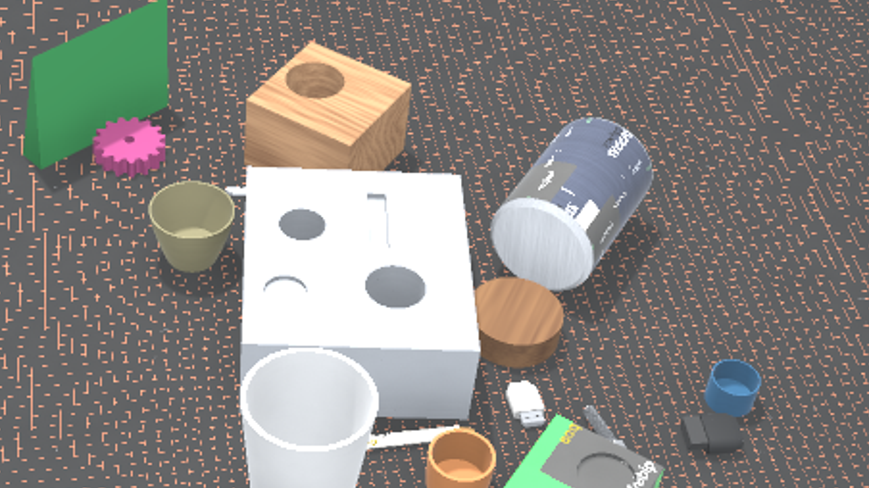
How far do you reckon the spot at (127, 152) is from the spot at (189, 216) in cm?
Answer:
8.1
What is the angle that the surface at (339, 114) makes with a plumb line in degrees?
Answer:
90
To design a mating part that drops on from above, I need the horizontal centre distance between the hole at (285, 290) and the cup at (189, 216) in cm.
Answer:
11.2
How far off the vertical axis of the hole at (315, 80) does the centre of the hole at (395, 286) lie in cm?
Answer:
21.3
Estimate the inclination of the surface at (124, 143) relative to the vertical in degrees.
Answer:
88
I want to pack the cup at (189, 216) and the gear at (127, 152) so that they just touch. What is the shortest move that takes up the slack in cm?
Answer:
6.3
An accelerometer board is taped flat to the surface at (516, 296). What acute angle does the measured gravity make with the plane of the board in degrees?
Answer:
90
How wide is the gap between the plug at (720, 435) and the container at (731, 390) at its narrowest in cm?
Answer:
0.6
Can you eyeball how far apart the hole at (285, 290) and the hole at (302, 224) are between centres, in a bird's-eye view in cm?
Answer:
6.1
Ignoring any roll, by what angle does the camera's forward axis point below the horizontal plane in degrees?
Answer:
43
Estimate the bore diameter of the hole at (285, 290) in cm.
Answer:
2.7
